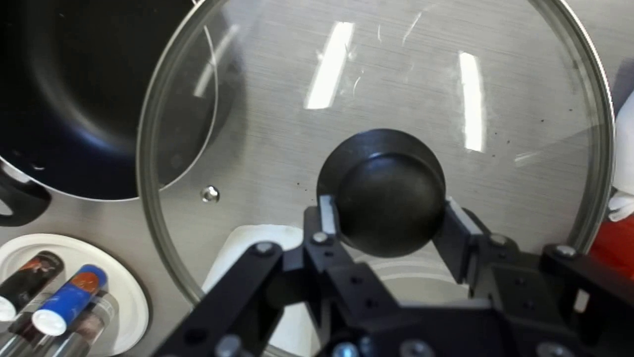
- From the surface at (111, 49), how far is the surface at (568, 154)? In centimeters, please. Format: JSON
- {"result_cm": 52.0}
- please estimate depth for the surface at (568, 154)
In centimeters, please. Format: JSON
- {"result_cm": 41.2}
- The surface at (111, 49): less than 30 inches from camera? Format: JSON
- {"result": true}
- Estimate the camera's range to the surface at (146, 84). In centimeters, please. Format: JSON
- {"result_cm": 40.4}
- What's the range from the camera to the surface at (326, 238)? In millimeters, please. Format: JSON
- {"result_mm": 125}
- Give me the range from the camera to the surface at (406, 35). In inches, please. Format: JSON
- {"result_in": 14.7}
